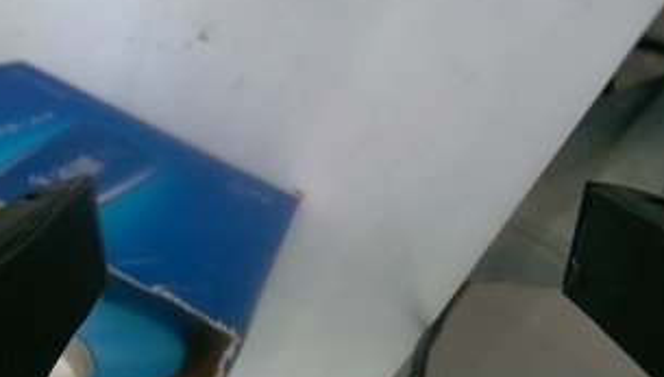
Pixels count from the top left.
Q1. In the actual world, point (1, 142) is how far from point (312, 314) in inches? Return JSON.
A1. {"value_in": 10.5}

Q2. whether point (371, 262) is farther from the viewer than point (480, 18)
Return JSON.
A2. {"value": true}

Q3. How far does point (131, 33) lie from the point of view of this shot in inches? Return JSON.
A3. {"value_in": 12.9}

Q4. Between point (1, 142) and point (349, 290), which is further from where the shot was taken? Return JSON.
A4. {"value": "point (349, 290)"}

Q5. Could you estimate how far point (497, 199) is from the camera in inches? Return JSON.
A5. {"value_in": 13.8}

